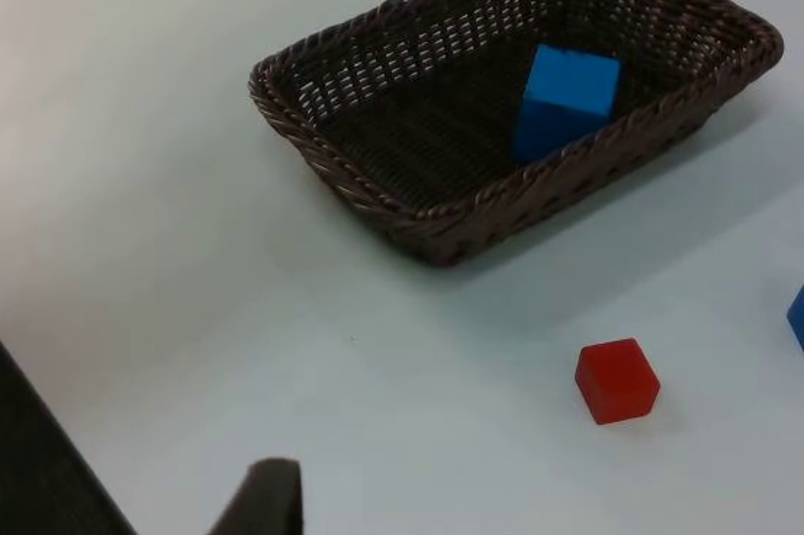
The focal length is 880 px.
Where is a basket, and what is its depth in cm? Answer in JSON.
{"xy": [395, 102], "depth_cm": 60.5}
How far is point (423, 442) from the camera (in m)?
0.445
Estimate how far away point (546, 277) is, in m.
0.515
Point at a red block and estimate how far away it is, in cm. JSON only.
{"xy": [616, 377], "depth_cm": 43.4}
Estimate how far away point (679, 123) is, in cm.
53.3
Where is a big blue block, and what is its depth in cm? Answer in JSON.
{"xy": [569, 92], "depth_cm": 52.1}
